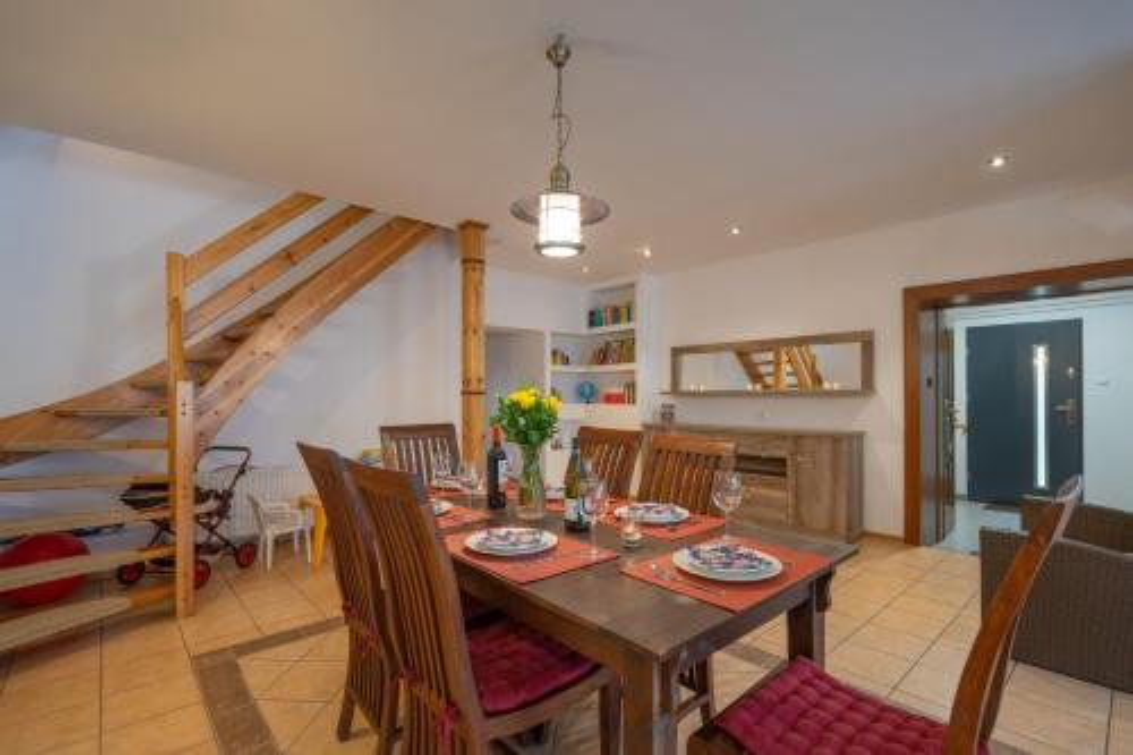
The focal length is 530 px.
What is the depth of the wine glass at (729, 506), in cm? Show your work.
Edge pixels: (735, 471), (723, 539)
Physical span ~ 22.0 cm
Span in the image = sqrt((735 - 723)**2 + (539 - 471)**2) = 69 px
Depth = focal length * physical span / span in the image = 530 * 22.0 / 69 = 169.0 cm
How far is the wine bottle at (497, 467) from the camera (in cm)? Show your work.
Edge pixels: (496, 424), (496, 510)
Physical span ~ 35.2 cm
Span in the image = 510 - 424 = 86 px
Depth = focal length * physical span / span in the image = 530 * 35.2 / 86 = 216.9 cm
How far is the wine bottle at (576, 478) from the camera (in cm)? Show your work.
Edge pixels: (576, 437), (574, 532)
Physical span ~ 33.3 cm
Span in the image = sqrt((576 - 574)**2 + (532 - 437)**2) = 95 px
Depth = focal length * physical span / span in the image = 530 * 33.3 / 95 = 185.8 cm
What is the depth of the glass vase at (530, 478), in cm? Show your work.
Edge pixels: (533, 446), (530, 520)
Physical span ~ 28.7 cm
Span in the image = sqrt((533 - 530)**2 + (520 - 446)**2) = 74 px
Depth = focal length * physical span / span in the image = 530 * 28.7 / 74 = 205.6 cm
